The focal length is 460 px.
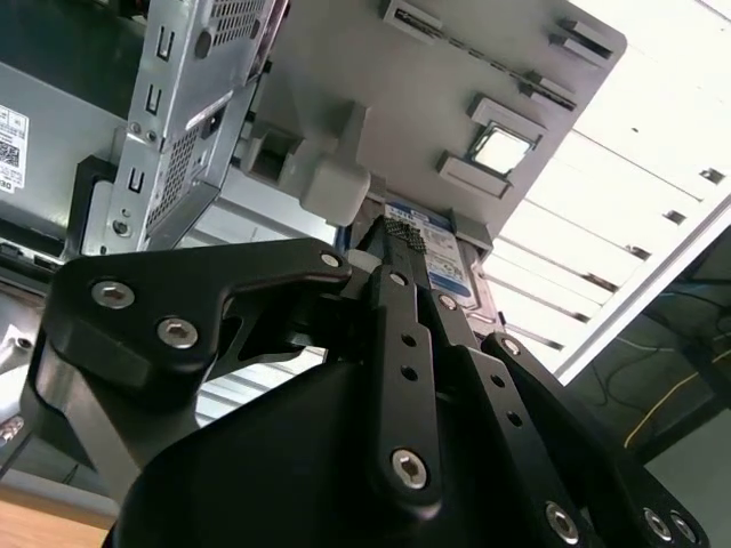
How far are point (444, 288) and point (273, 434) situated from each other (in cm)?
21.5

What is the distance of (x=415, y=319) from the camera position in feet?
0.343

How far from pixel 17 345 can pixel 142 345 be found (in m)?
0.476

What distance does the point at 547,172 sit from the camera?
0.361 metres

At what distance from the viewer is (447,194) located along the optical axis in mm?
365

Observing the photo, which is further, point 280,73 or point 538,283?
point 538,283

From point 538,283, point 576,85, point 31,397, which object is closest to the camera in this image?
point 31,397

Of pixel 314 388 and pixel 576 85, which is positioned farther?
pixel 576 85

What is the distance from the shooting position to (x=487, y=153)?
1.114 ft

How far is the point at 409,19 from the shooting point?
0.928 ft

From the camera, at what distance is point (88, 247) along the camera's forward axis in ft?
0.708

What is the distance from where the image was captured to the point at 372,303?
106 millimetres

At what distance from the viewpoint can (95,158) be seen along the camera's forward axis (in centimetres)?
20.3

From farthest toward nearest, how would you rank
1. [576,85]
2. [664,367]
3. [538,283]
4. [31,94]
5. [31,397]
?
[664,367] → [538,283] → [576,85] → [31,94] → [31,397]

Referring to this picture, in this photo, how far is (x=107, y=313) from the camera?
0.229 ft

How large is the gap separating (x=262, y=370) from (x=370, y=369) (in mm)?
426

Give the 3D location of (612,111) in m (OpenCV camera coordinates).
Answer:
(0.186, -0.120, 0.334)

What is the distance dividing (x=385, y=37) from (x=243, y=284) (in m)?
0.274

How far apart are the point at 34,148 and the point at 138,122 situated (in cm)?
6.2

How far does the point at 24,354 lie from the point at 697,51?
62.1 cm

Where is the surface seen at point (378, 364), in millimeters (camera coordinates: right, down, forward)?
(3, 17, 83)

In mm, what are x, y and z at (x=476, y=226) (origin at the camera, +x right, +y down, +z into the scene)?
(92, -37, 367)
